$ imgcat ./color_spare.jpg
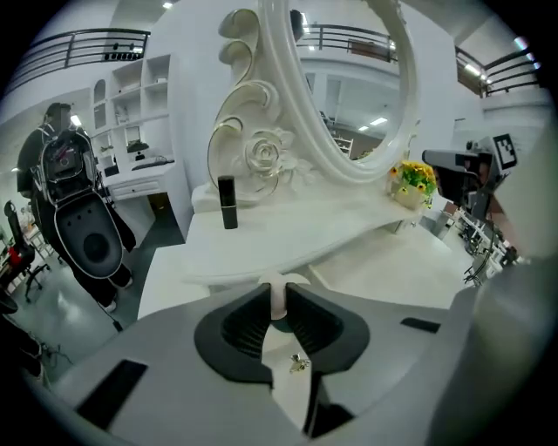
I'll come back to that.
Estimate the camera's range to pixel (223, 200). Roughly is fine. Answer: 6 in
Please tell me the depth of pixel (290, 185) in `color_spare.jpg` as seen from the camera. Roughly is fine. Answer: 10 in
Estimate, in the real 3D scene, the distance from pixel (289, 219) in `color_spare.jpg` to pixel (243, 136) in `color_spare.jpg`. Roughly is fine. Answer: 6 in
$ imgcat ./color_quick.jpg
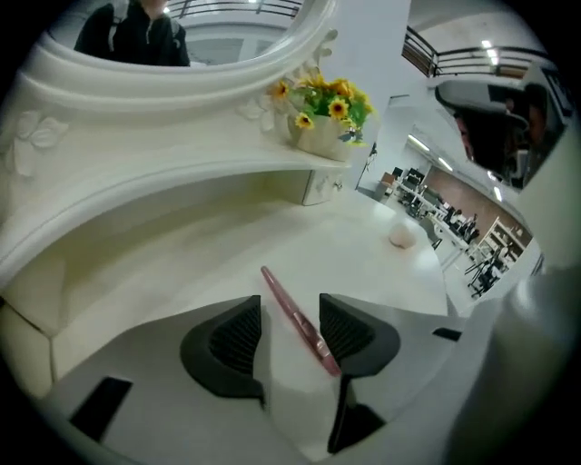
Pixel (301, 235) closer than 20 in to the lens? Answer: yes
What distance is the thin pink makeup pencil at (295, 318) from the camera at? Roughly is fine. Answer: 4 in
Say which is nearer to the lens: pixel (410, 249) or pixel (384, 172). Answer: pixel (410, 249)
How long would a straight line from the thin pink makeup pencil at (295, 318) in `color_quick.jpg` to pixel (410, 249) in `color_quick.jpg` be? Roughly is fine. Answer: 11 in
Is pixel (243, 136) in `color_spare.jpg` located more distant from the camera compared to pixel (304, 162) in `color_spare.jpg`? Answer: no
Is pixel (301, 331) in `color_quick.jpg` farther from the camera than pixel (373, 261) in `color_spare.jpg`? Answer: no
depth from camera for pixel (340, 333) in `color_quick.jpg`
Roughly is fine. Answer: 3 in
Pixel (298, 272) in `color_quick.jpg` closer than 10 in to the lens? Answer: yes
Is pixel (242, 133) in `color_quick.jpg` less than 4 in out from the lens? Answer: no
